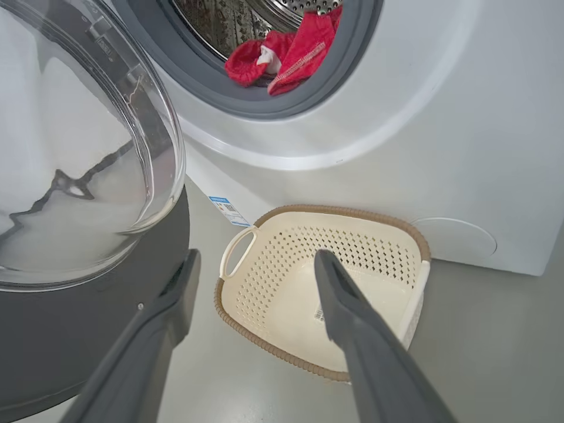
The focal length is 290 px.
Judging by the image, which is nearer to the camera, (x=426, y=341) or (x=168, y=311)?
(x=168, y=311)

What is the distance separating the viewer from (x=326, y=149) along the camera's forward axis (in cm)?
41.4

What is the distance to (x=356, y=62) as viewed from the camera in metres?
0.310

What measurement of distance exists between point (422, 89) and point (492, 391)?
0.370m

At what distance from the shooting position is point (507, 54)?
0.768 ft

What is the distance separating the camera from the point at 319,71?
328 mm

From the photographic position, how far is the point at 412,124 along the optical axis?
31.2cm

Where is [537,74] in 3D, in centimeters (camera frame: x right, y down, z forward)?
(19.0, -10.2, 23.5)

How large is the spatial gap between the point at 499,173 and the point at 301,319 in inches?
14.54

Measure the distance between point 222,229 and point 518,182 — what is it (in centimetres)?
64.7

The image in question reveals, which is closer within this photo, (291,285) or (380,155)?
(380,155)

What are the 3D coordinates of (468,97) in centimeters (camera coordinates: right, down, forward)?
(15.9, -9.7, 27.0)

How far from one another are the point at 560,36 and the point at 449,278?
1.164 ft

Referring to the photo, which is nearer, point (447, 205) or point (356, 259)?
point (447, 205)

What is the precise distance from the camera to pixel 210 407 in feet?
1.583

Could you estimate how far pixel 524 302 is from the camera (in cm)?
41.5

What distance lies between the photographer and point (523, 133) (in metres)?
0.274

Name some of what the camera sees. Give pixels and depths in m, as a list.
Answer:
- small blue sticker (227, 210): 0.688 m
